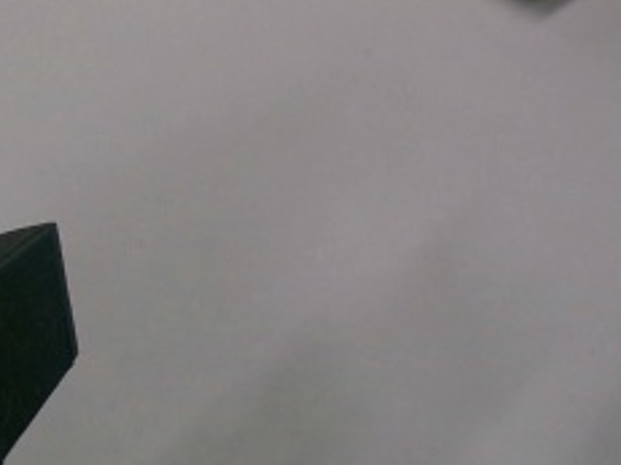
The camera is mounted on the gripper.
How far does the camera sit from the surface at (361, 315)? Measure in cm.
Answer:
Estimated at 16.1 cm.
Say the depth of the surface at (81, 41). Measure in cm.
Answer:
It's 21.3 cm away.
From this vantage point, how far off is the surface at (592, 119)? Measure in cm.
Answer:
It's about 19.5 cm away.
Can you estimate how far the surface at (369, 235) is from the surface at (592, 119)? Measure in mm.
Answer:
My estimate is 89 mm.
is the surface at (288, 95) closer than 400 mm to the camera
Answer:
Yes.
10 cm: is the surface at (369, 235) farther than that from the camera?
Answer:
Yes.
